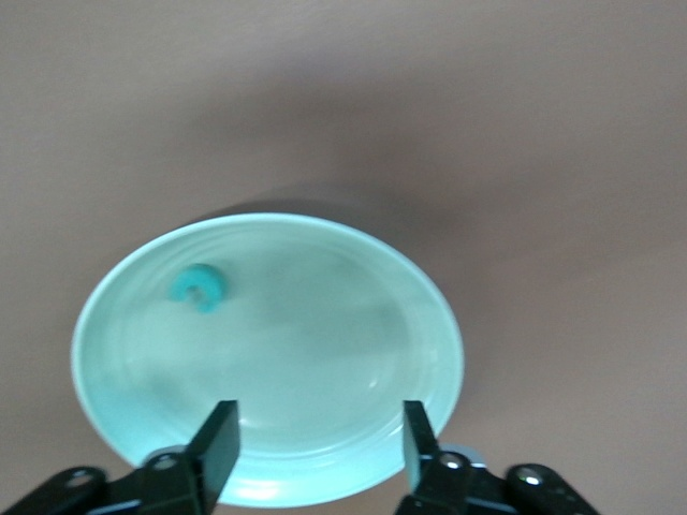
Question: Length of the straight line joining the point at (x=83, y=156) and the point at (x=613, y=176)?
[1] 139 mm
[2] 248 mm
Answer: 2

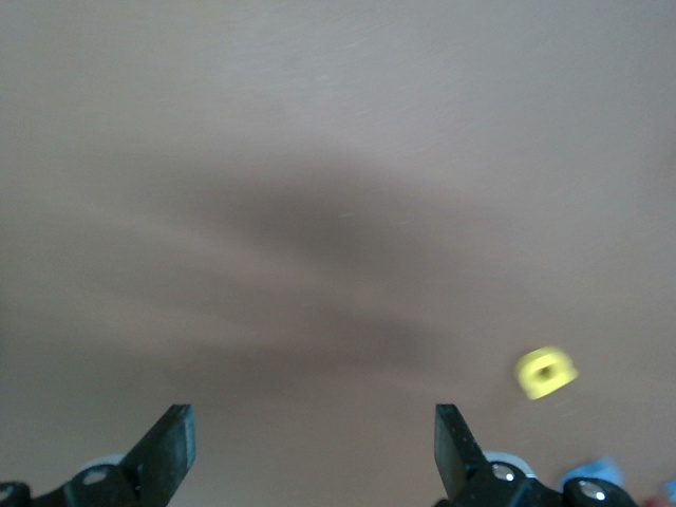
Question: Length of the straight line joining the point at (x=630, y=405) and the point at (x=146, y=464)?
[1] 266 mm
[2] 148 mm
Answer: 1

